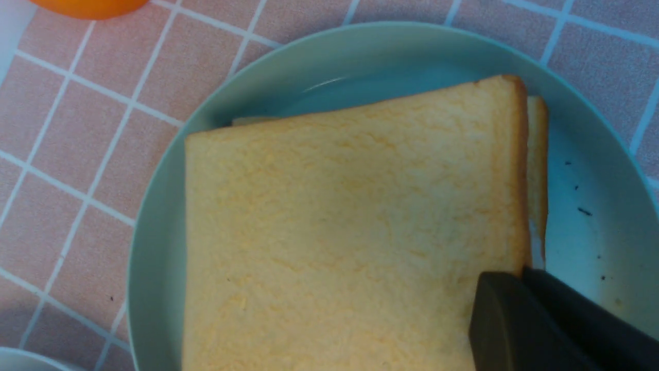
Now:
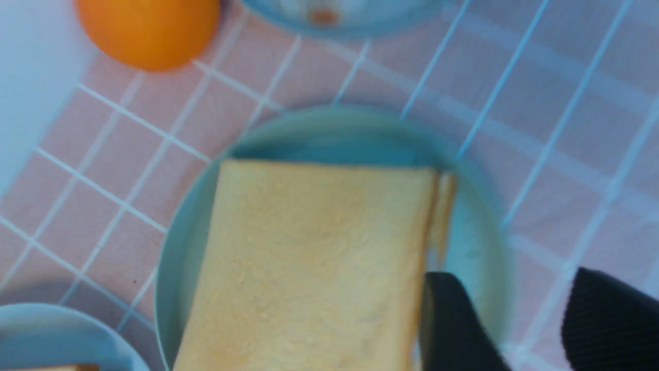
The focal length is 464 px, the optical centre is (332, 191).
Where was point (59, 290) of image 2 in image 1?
[21, 319]
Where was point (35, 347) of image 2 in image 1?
out of view
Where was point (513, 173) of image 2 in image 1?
[626, 87]
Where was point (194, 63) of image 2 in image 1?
[154, 1]
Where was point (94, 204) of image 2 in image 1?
[52, 202]
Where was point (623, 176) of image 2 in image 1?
out of view
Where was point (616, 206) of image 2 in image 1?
out of view
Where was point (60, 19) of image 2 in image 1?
out of view
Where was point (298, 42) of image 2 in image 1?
out of view
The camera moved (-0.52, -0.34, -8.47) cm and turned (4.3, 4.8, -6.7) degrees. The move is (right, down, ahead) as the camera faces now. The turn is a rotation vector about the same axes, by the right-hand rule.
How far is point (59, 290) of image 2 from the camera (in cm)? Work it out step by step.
Same point in image 1: (21, 319)
Lens distortion: small
Corrected for the turn = (21, 319) rotated by (-4.3, -4.8, 6.7) degrees = (-63, 324)
Parallax in x = -63 - 59 = -122 px
Pixels from centre = -63 - 332 = -395 px
Depth = (focal length * move right - pixels from centre * move ahead) / parallax = (464 * (-0.52) - (-395) * (-8.47)) / (-122) = (-241.28 - 3345.65) / (-122) = -3586.93 / (-122) = 29.4 cm
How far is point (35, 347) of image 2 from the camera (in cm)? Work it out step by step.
Same point in image 1: out of view, so can't triangulate
Depth by eye ≈ 27.6 cm
